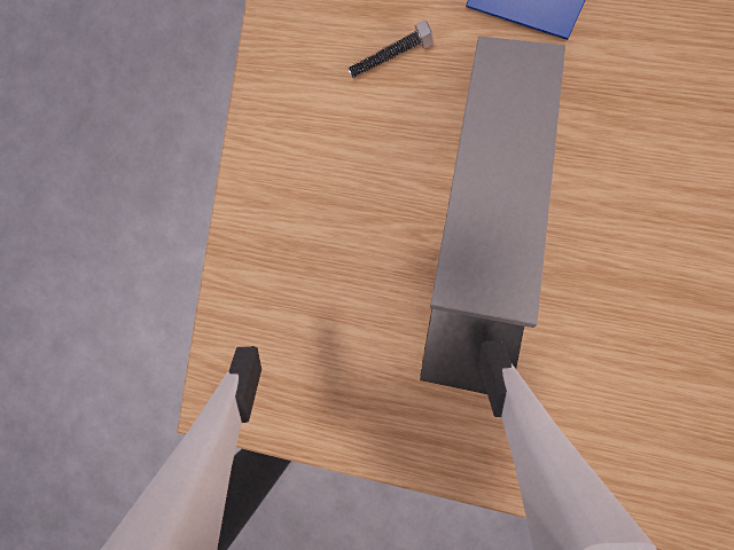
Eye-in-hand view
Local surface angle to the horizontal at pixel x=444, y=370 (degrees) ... 0°
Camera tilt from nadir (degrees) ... 8°
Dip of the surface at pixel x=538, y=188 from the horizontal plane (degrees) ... 21°
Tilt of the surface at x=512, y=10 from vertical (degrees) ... 69°
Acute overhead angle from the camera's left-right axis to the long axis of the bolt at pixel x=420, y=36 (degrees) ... 24°
